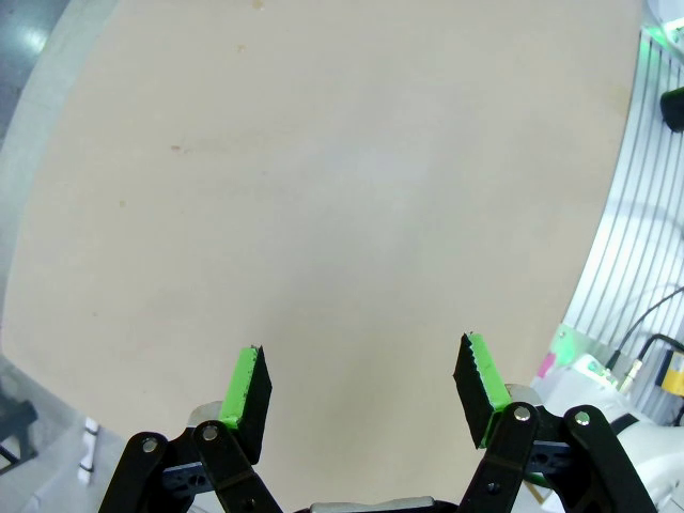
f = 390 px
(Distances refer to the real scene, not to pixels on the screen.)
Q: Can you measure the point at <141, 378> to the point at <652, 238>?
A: Close to 78.0 cm.
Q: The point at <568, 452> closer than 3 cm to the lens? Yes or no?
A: No
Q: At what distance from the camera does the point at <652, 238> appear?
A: 51.5 cm or so.
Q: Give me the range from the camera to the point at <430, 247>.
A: It's about 35.9 cm away.
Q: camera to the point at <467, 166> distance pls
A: I'd estimate 35.4 cm.
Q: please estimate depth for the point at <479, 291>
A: 36.4 cm from the camera.
